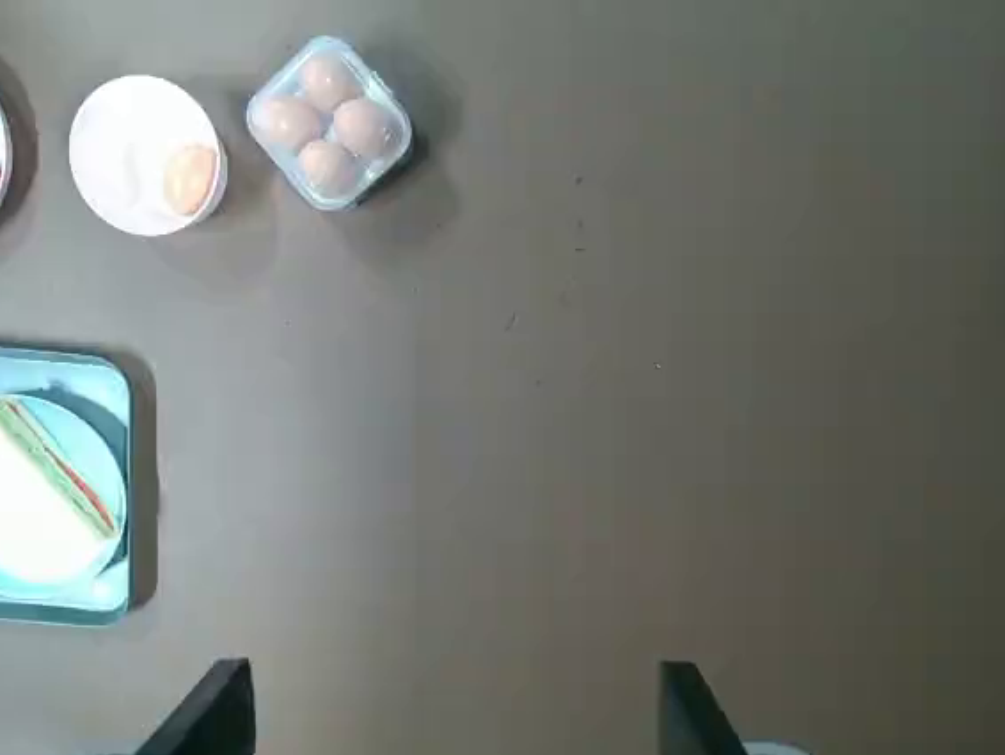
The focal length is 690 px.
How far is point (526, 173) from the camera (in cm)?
57.0
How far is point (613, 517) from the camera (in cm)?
61.6
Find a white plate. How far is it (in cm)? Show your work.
Position in the image: (132, 123)
Opposite edges: (115, 81), (174, 229)
Span in pixels = sqrt((174 - 115)^2 + (229 - 81)^2) = 159 px
True span: about 11.9 cm
Distance = focal length * true span / span in pixels = 690 * 11.9 / 159 = 51.6 cm
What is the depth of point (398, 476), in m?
0.61
